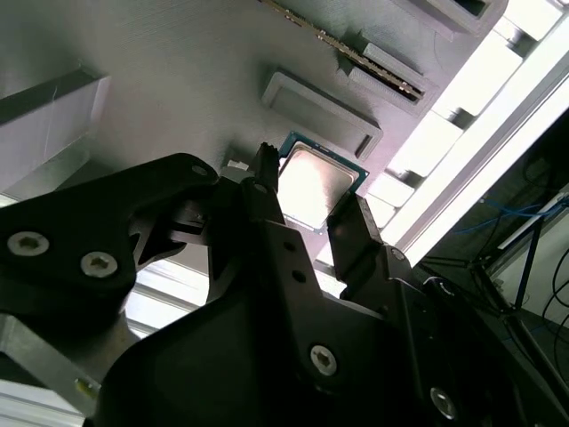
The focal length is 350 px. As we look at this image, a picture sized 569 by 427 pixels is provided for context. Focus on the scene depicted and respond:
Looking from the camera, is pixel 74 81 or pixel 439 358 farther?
pixel 74 81

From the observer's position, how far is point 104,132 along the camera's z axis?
0.179m

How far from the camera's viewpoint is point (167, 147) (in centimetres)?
18.3

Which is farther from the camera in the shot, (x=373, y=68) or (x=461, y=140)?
(x=461, y=140)

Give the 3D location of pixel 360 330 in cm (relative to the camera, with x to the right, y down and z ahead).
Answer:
(1.8, 2.8, 8.4)

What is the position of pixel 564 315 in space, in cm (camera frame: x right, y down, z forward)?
(104.7, 39.1, 129.8)

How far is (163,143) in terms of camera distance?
7.15 inches

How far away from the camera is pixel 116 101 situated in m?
0.170

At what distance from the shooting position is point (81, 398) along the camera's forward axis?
0.062 m

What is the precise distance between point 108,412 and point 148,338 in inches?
0.54

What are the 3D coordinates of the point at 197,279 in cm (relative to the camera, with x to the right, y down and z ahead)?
(-5.9, 4.8, 24.4)

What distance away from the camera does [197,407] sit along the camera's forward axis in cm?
5.5

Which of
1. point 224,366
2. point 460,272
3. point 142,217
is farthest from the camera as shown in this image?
point 460,272

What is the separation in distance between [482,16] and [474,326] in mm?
109

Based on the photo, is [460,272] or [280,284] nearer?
[280,284]

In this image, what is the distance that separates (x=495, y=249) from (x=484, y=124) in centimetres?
112.6

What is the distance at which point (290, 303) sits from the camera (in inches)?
2.87

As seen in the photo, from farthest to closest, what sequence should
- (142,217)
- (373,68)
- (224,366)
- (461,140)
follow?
(461,140) → (373,68) → (142,217) → (224,366)

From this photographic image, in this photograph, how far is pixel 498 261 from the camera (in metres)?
1.187

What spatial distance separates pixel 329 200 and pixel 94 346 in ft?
0.364

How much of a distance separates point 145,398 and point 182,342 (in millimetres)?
12

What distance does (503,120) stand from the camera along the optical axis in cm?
18.0
